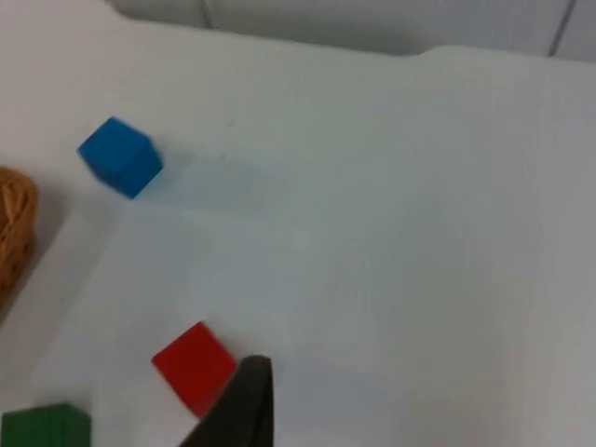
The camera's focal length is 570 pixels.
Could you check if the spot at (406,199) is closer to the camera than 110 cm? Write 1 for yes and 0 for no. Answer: 1
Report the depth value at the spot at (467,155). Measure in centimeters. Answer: 56.2
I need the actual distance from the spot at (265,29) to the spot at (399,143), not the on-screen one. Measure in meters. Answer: 0.240
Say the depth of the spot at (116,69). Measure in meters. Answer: 0.644
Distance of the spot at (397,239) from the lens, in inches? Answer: 20.4
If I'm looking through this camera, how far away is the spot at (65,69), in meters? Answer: 0.648
